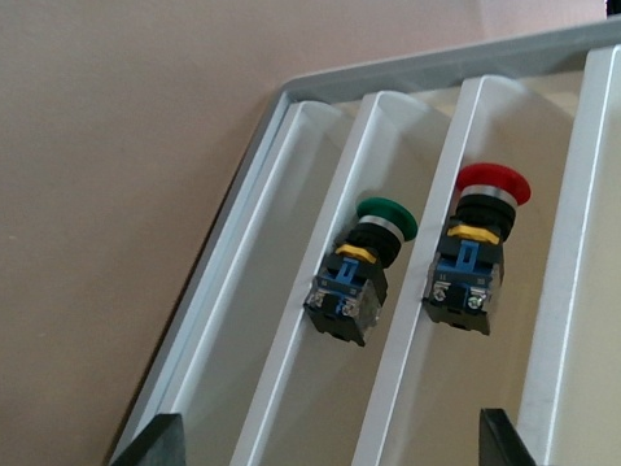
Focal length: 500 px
Estimate the sideways and vertical offset of the red-capped button at (472,253) from the gripper's line of sight.
A: 2.2 inches left, 1.9 inches down
B: 2.2 inches left, 1.9 inches up
C: 2.2 inches right, 1.9 inches up
D: 2.2 inches right, 1.9 inches down
=> C
Would moving the gripper 1.7 inches in its pointing direction leave it still before the green-capped button at (358,268)?
A: Yes
B: No
=> A
Calculate the gripper-frame translation, excluding approach, that aligns the gripper with the green-capped button at (358,268).
A: 0.3 inches right, 1.4 inches down
B: 0.3 inches right, 1.4 inches up
=> B
how far away is the red-capped button at (472,253) from the camera in this shot
A: 8.7 inches
B: 17.0 inches
=> A
